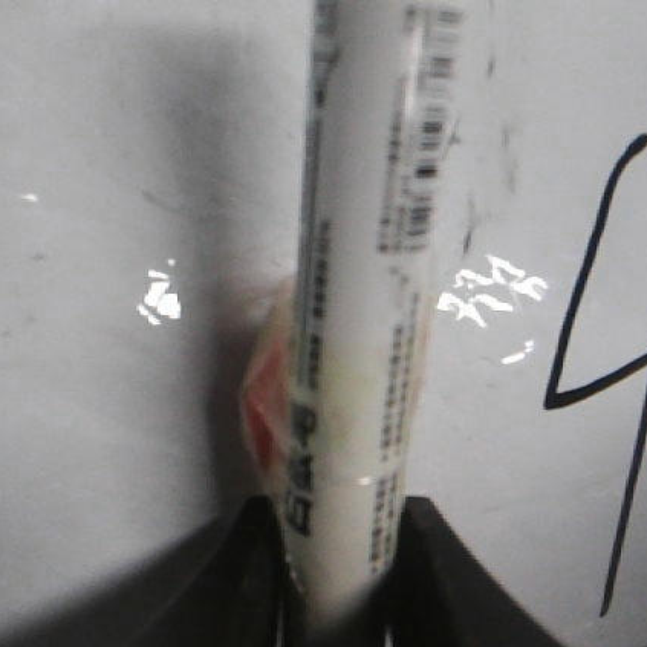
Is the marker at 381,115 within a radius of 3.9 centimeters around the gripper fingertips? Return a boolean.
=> False
